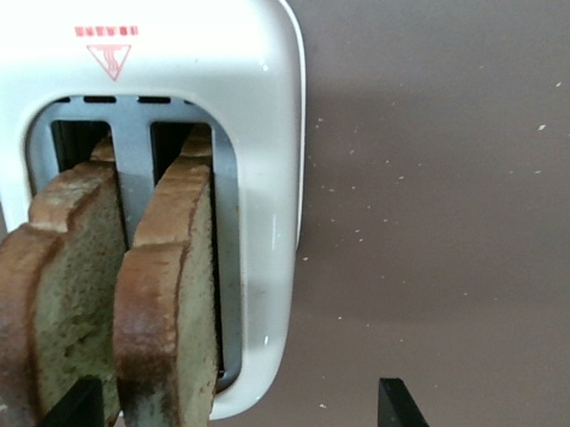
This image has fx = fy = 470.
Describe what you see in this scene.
A white toaster with two slices of bread sticking out of its slots sits on a brownish-grey surface. Small pale crumbs or specks are scattered over the surface to the right. Dark gripper tips show at the bottom edge of the photo.
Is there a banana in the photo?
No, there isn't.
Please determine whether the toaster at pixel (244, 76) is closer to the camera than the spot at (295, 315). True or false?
true
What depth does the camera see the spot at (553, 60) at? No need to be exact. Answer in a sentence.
It's roughly 32 cm from the lens.
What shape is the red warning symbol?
It is a triangle pointing downward.
